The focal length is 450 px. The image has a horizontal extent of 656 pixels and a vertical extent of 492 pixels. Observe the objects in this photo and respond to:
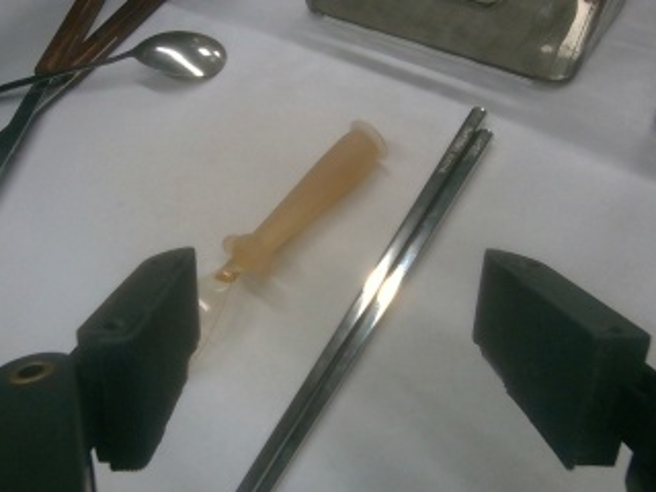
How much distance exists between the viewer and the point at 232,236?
0.182 meters

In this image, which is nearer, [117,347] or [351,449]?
[117,347]

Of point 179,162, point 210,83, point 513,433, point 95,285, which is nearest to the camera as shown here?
point 513,433

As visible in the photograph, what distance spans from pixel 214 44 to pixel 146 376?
0.779 ft

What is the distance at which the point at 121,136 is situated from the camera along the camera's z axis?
237 millimetres

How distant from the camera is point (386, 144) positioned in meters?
0.207

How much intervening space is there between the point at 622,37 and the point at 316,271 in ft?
0.587

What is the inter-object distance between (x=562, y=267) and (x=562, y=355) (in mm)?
104

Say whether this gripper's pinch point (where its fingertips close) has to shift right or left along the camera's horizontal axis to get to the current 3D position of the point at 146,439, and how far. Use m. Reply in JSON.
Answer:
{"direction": "left", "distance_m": 0.030}

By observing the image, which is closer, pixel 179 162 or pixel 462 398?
pixel 462 398

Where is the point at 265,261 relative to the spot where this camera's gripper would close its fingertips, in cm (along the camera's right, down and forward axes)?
(-2.6, 0.0, 6.7)

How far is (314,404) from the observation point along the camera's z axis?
15.7cm

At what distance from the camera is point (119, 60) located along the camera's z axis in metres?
0.269

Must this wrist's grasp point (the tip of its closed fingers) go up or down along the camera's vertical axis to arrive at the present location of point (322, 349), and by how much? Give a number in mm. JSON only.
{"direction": "down", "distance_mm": 32}

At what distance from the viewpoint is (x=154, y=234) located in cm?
20.2

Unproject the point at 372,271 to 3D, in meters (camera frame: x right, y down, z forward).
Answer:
(0.017, 0.010, 0.178)

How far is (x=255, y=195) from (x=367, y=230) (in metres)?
0.056

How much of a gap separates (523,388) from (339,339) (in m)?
0.087

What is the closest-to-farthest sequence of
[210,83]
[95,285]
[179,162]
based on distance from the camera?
[95,285], [179,162], [210,83]

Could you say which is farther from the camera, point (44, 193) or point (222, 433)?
point (44, 193)

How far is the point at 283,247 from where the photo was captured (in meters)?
0.189

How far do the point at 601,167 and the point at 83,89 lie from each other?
0.278 metres

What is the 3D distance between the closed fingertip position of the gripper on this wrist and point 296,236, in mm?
79

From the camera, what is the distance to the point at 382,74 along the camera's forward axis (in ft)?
0.747

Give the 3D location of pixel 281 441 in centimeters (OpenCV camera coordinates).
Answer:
(-1.6, 6.7, 15.2)

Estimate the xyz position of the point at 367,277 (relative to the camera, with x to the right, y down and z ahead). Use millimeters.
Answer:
(15, 13, 177)

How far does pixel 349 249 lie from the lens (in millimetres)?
184
